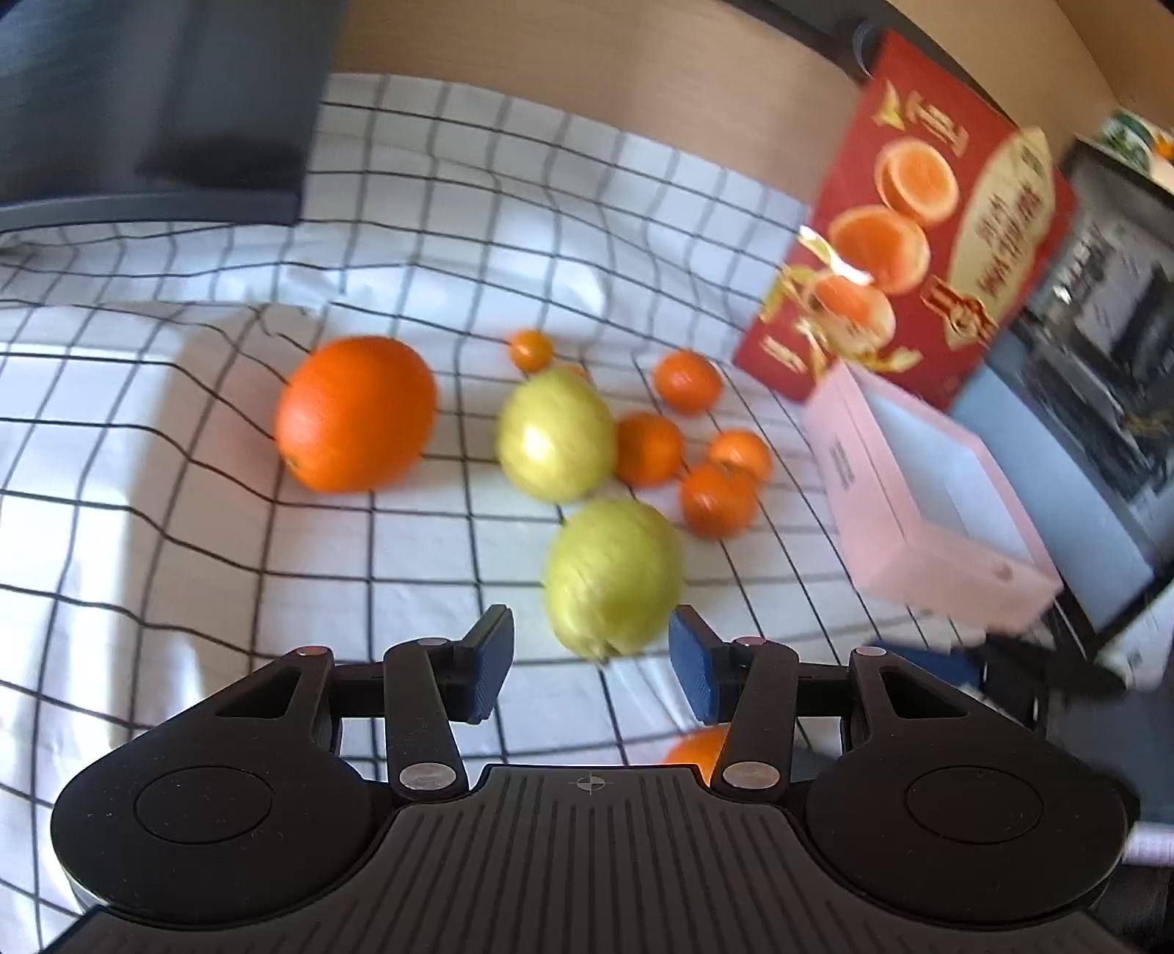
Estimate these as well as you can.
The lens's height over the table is 7.9 inches.
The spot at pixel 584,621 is 1.3 inches above the table.
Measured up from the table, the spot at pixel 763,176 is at 6.6 inches.
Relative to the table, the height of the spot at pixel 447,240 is 2.3 inches.
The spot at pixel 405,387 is 2.1 inches above the table.
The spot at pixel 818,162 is 8.1 inches above the table.
